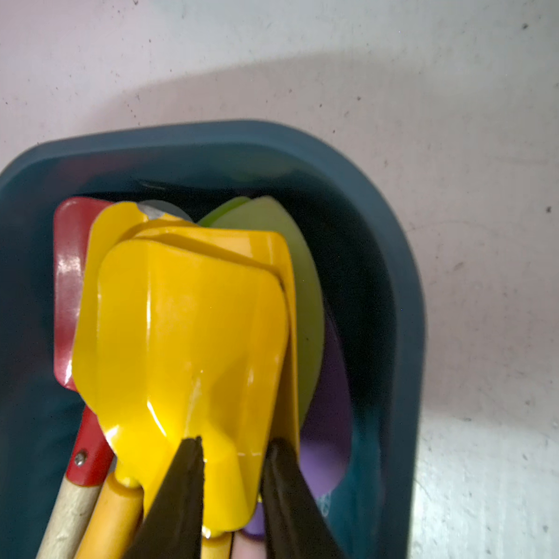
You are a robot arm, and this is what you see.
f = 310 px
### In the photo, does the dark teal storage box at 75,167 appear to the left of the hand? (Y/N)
Y.

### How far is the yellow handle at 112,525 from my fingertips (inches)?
I estimate 2.7 inches.

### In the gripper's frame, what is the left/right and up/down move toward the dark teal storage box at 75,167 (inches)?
You'd move 2.5 inches to the left and 2.8 inches up.

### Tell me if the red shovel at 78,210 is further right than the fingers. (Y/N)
N.

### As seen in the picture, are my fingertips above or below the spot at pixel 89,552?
The fingertips appear above the spot at pixel 89,552 in the picture.

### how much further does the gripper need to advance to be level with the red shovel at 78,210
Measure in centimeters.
The red shovel at 78,210: 6.8 centimeters.

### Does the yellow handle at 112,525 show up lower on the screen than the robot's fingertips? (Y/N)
Y.

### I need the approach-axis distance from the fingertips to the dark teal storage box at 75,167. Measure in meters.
0.059 meters.

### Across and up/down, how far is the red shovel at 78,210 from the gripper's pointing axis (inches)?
The in-plane displacement from the gripper axis to the red shovel at 78,210 amounts to 2.7 inches to the left and 2.1 inches up.

